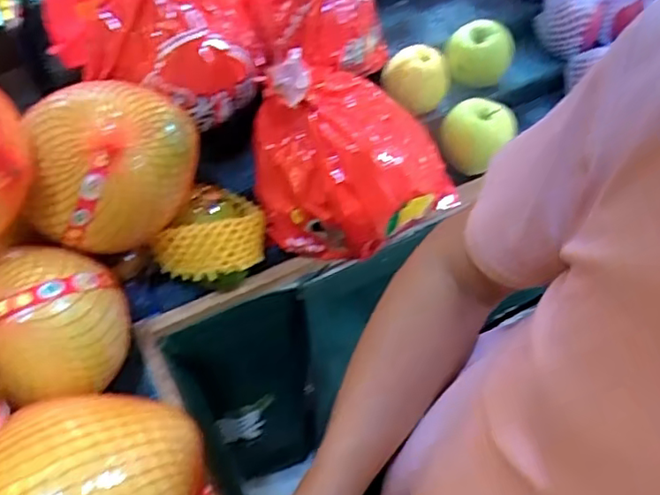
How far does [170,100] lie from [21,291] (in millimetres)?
230

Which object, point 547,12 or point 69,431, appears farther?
point 547,12

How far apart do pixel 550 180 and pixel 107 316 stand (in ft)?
1.28

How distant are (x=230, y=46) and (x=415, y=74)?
0.773 ft

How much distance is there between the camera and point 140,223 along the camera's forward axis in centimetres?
57.1

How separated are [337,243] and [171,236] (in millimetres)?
174

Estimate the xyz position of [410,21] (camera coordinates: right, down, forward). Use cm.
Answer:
(11.2, -31.4, 83.9)

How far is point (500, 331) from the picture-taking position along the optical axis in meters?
0.50

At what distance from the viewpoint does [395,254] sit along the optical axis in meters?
0.79

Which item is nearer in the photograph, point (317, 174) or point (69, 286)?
point (69, 286)

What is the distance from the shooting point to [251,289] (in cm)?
68.1

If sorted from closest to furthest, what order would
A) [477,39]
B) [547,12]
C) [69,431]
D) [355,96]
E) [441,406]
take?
1. [69,431]
2. [441,406]
3. [355,96]
4. [477,39]
5. [547,12]

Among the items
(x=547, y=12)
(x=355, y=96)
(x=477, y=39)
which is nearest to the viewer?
(x=355, y=96)

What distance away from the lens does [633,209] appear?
27.2 centimetres

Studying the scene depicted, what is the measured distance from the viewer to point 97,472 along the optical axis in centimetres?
42.0

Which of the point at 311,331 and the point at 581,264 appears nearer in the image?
the point at 581,264

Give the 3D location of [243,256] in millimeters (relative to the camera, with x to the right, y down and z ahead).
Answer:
(-92, 10, 644)

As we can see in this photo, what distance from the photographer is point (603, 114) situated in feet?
0.98

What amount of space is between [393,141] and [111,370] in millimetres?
347

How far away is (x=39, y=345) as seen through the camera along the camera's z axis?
1.622 ft

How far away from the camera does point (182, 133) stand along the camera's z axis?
549 mm

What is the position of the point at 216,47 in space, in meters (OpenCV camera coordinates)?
(-0.118, -0.208, 0.627)

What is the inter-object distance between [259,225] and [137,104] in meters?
0.18
